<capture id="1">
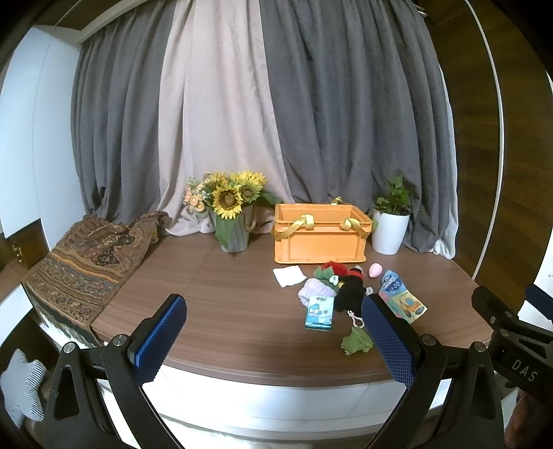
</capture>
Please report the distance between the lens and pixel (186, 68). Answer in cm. 57.7
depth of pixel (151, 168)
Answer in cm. 78.5
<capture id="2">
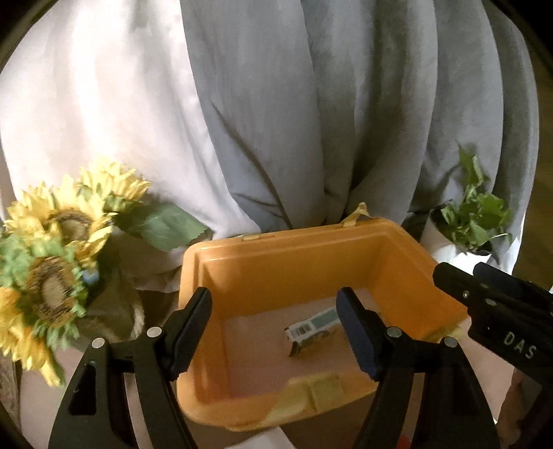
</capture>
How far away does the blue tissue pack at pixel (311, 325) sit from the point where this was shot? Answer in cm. 23.3
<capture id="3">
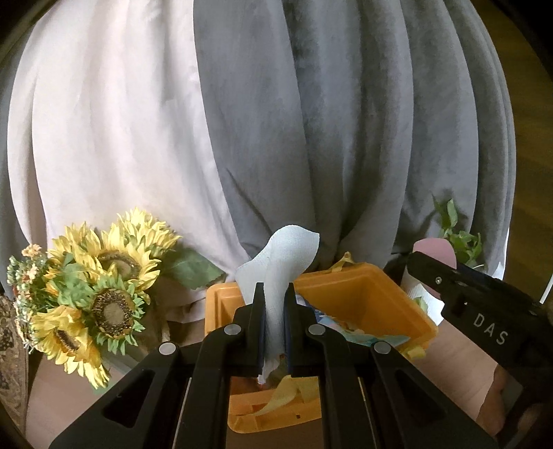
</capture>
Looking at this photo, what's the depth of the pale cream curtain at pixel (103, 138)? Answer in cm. 22.4
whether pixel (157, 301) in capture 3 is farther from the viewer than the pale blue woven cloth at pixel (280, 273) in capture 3 Yes
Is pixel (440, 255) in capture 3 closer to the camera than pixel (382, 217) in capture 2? Yes
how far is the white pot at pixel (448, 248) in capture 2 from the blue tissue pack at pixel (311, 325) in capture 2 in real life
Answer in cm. 22.4
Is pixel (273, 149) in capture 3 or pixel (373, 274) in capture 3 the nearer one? pixel (273, 149) in capture 3
